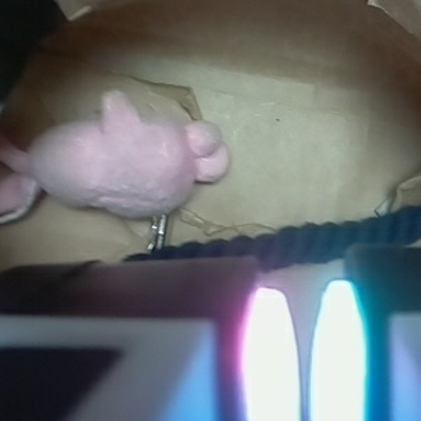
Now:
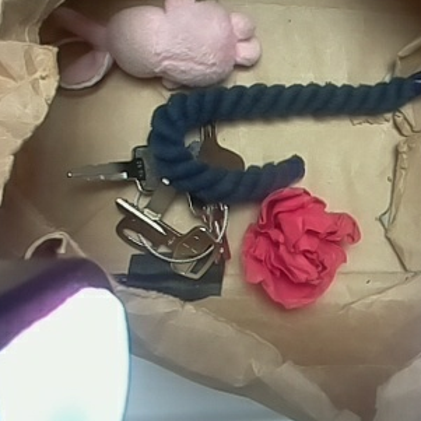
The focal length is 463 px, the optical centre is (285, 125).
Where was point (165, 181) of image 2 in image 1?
hidden
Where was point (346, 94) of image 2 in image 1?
[330, 227]
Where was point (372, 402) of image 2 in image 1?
out of view
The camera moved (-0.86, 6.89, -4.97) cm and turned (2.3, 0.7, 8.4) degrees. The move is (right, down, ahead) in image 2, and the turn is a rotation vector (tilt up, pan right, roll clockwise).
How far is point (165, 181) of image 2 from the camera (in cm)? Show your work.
Same point in image 1: hidden, so can't triangulate
Depth by eye ~ 21.5 cm
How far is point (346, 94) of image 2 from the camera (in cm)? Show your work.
Same point in image 1: (330, 227)
Lens distortion: small
With the camera's turn undone = (330, 227) rotated by (-2.3, -0.7, -8.4) degrees = (341, 239)
Parallax in y = 239 - 94 = 145 px
Pixels from centre = 239 - 125 = 114 px
Depth = (focal length * move down - pixels from centre * move ahead) / parallax = (463 * 6.89 - 114 * (-4.97)) / 145 = (3190.07 - (-566.58)) / 145 = 3756.65 / 145 = 25.9 cm
